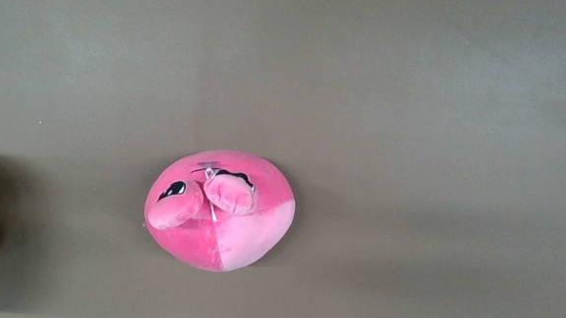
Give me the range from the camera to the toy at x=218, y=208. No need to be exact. 40 centimeters
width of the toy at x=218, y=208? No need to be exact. 16 centimeters
